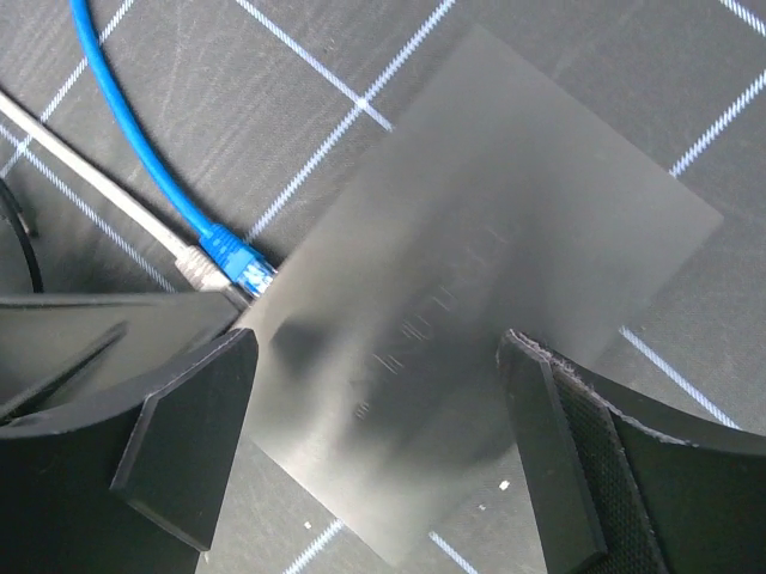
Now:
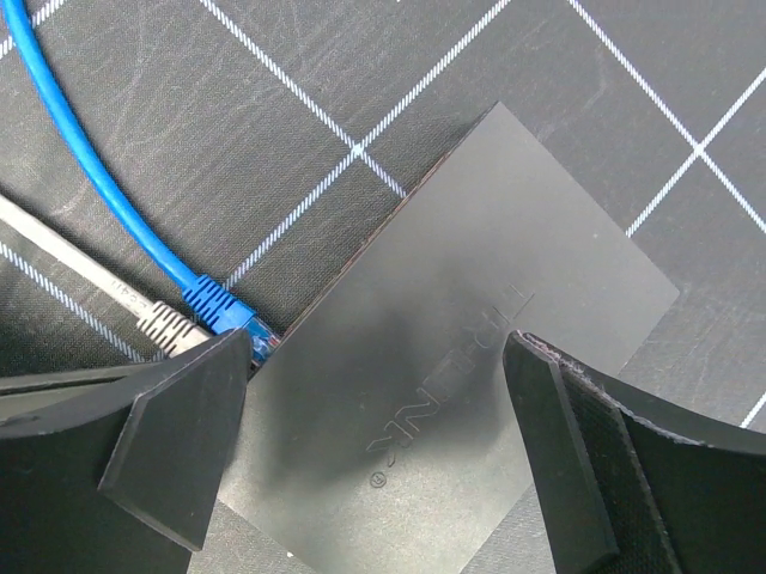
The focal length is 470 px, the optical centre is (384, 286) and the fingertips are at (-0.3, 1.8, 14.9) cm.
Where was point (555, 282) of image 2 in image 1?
[553, 214]
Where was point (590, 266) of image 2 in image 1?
[599, 196]
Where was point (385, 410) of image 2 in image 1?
[366, 344]
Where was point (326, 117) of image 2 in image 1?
[331, 76]
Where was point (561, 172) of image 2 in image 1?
[564, 99]
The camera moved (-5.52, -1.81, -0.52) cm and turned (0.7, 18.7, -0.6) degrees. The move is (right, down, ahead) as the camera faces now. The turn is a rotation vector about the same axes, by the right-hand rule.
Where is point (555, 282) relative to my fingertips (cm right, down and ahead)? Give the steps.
Match in image 1: (553, 214)
Lens distortion: small
Without the rotation = (553, 214) rotated by (-0.7, -18.7, 0.6) degrees = (393, 225)
Shift in x = 393 - 555 = -162 px
Pixels from centre = 393 - 384 = 9 px
Depth = (focal length * move right - pixels from centre * move ahead) / shift = (470 * (-5.52) - 9 * (-0.52)) / (-162) = (-2594.4 - (-4.68)) / (-162) = -2589.72 / (-162) = 16.0 cm
Right of the camera = (x - centre x) * depth / focal length = (555 - 384) * 16.0 / 470 = 5.8 cm
Down from the camera = (y - centre y) * depth / focal length = (282 - 286) * 16.0 / 470 = -0.1 cm
From the fingertips = (right, down, depth) - fingertips = (5.8, -0.1, 16.0) - (-0.3, 1.8, 14.9) = (6.1, -1.9, 1.1) cm
Would the fingertips close on that exact spot? no
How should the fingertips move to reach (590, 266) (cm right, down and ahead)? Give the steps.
Match in image 1: (599, 196)
Lens distortion: small
Without the rotation = (599, 196) rotated by (-0.7, -18.7, 0.6) degrees = (433, 211)
Shift in x = 433 - 590 = -157 px
Pixels from centre = 433 - 384 = 49 px
Depth = (focal length * move right - pixels from centre * move ahead) / shift = (470 * (-5.52) - 49 * (-0.52)) / (-157) = (-2594.4 - (-25.48)) / (-157) = -2568.92 / (-157) = 16.4 cm
Right of the camera = (x - centre x) * depth / focal length = (590 - 384) * 16.4 / 470 = 7.2 cm
Down from the camera = (y - centre y) * depth / focal length = (266 - 286) * 16.4 / 470 = -0.7 cm
From the fingertips = (right, down, depth) - fingertips = (7.2, -0.7, 16.4) - (-0.3, 1.8, 14.9) = (7.5, -2.5, 1.5) cm
Would the fingertips close on that exact spot? no
